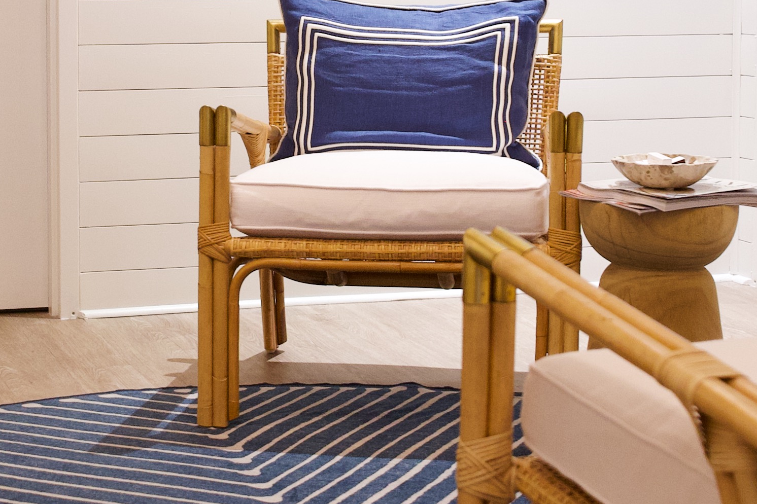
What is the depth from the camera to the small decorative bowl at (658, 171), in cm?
357.5
